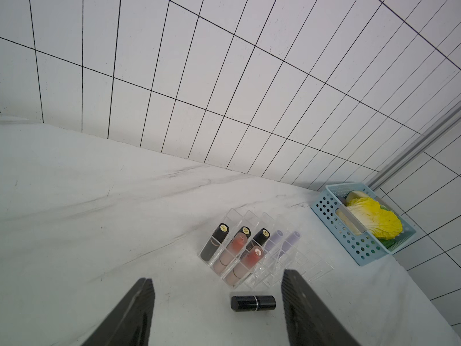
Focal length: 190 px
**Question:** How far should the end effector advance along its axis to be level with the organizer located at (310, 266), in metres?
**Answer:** Roughly 0.240 m ahead of the tips.

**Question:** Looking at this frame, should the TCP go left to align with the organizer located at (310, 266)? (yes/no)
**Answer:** No.

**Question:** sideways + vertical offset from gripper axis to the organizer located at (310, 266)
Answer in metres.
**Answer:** Go 0.231 m right and 0.282 m down.

